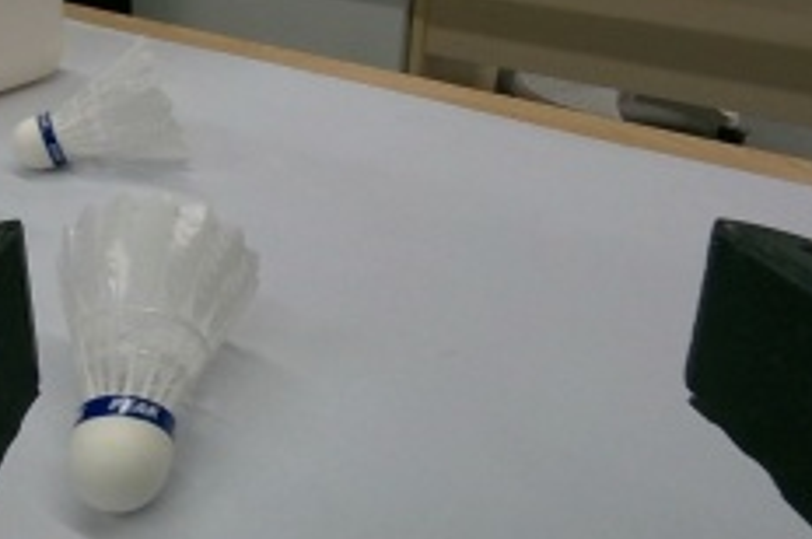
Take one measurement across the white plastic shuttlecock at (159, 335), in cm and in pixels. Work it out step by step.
Actual size ≈ 7.9 cm
Opposite edges: (159, 197), (159, 491)
Size in pixels = 491 - 197 = 294 px
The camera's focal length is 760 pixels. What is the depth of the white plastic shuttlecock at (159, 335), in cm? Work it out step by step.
Depth = focal length × actual size / size in pixels = 760 × 7.9 / 294 = 20.4 cm
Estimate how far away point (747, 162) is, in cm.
44.1
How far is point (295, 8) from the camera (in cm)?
165.6
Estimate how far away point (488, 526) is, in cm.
18.8
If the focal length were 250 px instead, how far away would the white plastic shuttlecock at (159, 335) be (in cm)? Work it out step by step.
Depth = focal length × actual size / size in pixels = 250 × 7.9 / 294 = 6.7 cm
